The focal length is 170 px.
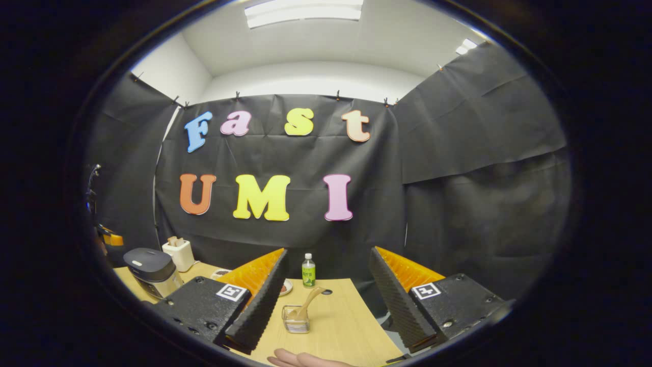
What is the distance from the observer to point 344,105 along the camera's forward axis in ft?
3.759

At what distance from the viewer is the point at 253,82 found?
48.33 inches

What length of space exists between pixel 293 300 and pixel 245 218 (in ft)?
2.040

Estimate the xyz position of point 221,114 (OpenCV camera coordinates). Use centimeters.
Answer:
(-84.0, -64.6, 96.4)

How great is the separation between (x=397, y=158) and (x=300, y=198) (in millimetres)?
733

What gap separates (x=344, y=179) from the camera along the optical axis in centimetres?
102.9

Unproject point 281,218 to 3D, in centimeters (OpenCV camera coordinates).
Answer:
(-28.2, 22.1, 94.7)

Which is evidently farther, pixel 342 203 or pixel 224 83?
pixel 224 83

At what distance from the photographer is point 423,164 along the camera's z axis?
0.873 metres

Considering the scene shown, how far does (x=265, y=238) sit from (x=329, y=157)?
71.2 cm

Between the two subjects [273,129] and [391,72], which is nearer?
[273,129]

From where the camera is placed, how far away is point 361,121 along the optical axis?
1.125 metres

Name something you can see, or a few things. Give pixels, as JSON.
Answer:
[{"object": "rice cooker", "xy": [153, 270]}, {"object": "holder", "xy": [296, 318]}]

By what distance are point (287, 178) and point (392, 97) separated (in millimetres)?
1335

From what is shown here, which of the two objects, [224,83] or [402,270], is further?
[224,83]

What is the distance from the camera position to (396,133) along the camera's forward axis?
1.124 meters

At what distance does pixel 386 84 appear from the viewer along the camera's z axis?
1.358 metres

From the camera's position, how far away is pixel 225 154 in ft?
3.122
